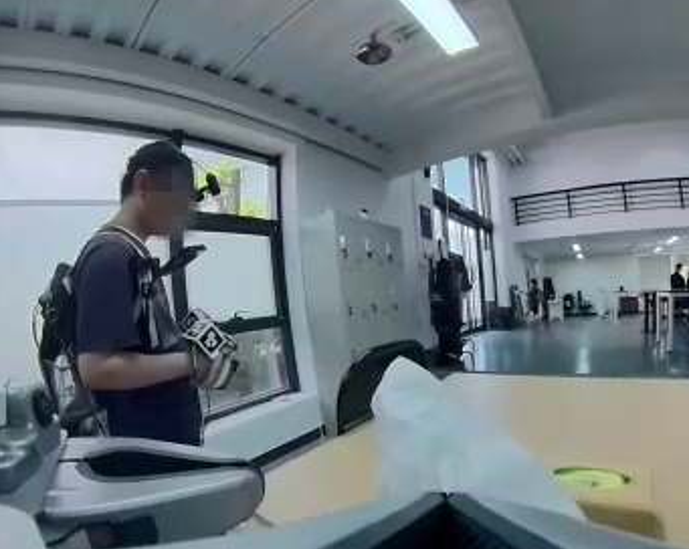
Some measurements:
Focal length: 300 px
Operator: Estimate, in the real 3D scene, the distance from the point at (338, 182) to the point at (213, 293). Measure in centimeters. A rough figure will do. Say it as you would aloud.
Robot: One hundred forty-eight centimetres.
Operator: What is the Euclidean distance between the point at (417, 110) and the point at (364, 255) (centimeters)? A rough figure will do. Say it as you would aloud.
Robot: One hundred forty-four centimetres.
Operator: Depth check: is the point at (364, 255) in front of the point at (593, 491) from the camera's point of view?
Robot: No.
